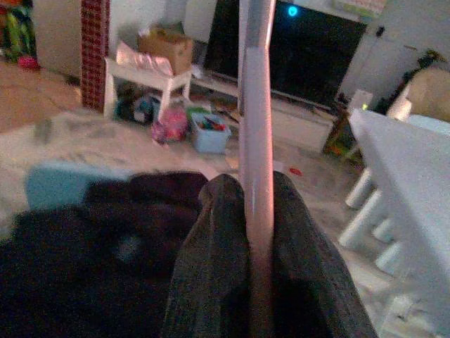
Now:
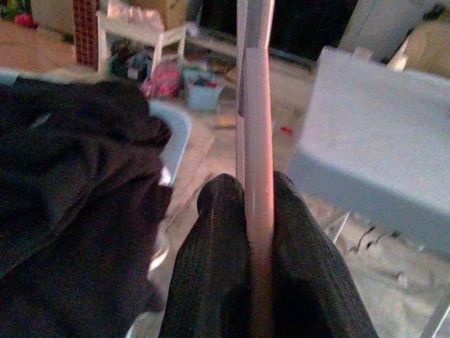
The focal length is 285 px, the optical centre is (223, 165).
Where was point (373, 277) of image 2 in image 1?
out of view
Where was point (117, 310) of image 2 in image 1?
out of view
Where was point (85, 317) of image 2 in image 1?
out of view
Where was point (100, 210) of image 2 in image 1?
out of view
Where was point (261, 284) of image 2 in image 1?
on the gripper
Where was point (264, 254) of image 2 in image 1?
on the gripper
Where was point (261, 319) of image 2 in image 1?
on the gripper
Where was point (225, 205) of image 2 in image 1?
on the gripper
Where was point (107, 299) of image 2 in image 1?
out of view
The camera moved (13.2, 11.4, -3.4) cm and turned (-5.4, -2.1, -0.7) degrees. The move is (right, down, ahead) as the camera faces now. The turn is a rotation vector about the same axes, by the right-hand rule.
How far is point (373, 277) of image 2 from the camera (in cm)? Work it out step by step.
Match in image 1: out of view, so can't triangulate
Depth ~ 111.5 cm
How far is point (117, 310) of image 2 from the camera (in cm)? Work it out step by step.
Match in image 1: out of view, so can't triangulate
Depth ~ 24.9 cm
